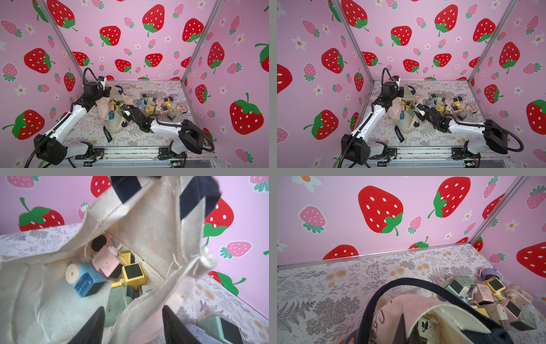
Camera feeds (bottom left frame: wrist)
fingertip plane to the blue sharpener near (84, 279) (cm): 12
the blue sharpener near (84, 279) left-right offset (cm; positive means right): -12
